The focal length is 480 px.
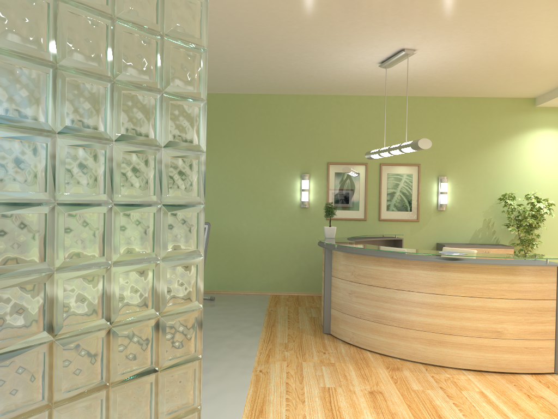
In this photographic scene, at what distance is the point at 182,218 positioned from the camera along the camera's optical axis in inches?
70.9

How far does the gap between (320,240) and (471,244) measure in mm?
3412

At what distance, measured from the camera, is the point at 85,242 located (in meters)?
1.50

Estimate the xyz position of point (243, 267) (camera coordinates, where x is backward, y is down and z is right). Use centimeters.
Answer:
(-847, 101, -63)

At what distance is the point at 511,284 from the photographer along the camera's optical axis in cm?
466

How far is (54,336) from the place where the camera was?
142cm

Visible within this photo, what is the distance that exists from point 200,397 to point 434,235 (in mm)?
7173

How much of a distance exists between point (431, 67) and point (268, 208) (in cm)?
349

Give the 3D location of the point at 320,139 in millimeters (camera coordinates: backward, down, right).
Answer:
(-8412, -1219, 726)

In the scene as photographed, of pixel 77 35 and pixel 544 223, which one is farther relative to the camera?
pixel 544 223

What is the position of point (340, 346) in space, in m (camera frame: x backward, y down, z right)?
(-5.49, 1.55, 0.70)

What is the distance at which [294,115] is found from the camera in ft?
27.6

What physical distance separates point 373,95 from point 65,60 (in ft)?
24.4

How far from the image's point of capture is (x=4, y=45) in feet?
4.17

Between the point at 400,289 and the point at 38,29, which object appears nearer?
the point at 38,29

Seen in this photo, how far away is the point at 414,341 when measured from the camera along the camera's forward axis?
495 centimetres

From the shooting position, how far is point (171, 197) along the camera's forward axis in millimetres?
1754

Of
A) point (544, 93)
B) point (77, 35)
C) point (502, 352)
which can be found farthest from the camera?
point (544, 93)

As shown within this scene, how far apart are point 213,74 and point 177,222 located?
19.1 feet

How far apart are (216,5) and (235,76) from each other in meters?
2.64

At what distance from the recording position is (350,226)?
842cm

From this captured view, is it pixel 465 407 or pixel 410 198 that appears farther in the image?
pixel 410 198

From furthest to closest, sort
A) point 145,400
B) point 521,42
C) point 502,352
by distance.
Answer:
point 521,42 > point 502,352 > point 145,400
